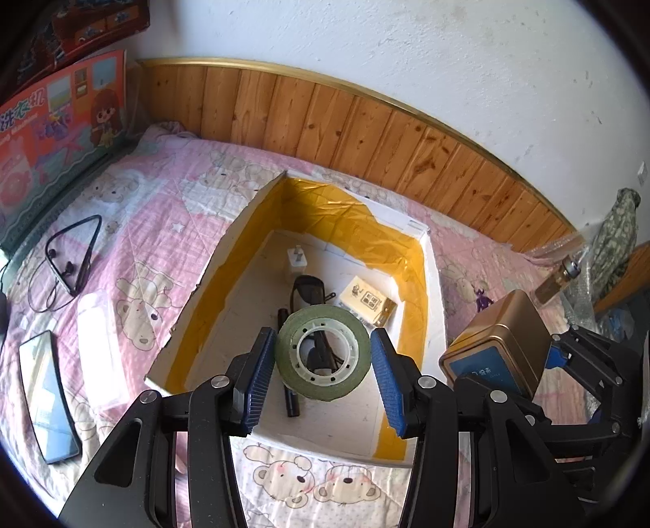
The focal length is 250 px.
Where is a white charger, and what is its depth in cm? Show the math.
Pixel: (295, 260)
Edges: (295, 277), (297, 245)
Apparent span = √((297 - 295)² + (277 - 245)²) = 32 px
Real span ≈ 4.2 cm
Distance from the camera = focal length × real span / apparent span = 250 × 4.2 / 32 = 32.8 cm
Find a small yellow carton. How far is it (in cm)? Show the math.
Pixel: (368, 303)
Edges: (346, 286), (389, 318)
Apparent span = √((389 - 346)² + (318 - 286)²) = 54 px
Real span ≈ 7.2 cm
Distance from the camera = focal length × real span / apparent span = 250 × 7.2 / 54 = 33.3 cm
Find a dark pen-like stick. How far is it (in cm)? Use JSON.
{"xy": [292, 404], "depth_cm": 23.0}
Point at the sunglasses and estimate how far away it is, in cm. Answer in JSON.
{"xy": [310, 291], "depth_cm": 30.7}
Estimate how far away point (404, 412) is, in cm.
6.7
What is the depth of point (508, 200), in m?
0.548
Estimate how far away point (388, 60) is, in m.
0.368
